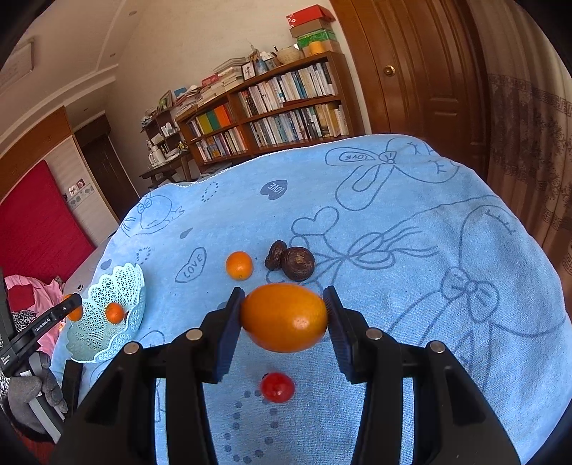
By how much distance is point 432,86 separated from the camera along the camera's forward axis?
32.24 inches

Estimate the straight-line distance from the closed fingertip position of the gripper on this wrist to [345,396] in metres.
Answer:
0.11

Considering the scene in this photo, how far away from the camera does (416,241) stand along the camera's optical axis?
24.0 centimetres

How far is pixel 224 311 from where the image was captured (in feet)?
0.30

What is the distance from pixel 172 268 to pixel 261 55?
1.41 meters

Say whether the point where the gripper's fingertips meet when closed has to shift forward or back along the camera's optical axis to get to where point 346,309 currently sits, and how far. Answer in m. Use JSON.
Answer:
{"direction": "back", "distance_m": 0.038}

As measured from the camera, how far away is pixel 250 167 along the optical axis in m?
0.57

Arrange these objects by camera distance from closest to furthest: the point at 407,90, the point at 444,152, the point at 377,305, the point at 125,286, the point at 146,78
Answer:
the point at 377,305 → the point at 125,286 → the point at 407,90 → the point at 444,152 → the point at 146,78

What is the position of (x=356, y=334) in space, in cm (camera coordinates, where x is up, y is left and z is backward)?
(-3.7, -2.7, -7.3)

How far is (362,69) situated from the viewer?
3.254 ft

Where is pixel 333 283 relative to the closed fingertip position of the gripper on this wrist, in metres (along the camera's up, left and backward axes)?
(-0.018, -0.055, -0.113)

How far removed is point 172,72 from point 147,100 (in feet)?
2.94

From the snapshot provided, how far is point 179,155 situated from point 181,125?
12.13 inches

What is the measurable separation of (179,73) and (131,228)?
7.174 ft

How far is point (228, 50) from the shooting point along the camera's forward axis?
127.1cm

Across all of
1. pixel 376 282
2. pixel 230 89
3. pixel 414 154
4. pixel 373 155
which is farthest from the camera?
pixel 230 89

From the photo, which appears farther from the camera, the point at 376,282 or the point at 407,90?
the point at 407,90

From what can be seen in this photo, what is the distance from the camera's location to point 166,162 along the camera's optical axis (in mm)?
2051

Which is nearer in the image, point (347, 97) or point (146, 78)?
point (347, 97)

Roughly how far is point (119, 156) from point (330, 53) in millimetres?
5696

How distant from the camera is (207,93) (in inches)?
55.25

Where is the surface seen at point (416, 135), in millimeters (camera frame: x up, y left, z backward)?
(621, -821, -1080)

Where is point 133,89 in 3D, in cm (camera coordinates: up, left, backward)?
(223.8, 229.7, -220.2)

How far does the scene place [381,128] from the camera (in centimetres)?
119.6

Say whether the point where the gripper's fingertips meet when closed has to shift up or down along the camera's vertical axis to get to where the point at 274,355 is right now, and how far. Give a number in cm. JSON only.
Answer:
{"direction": "down", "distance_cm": 8.2}

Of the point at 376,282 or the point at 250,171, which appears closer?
the point at 376,282

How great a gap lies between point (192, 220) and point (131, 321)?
301mm
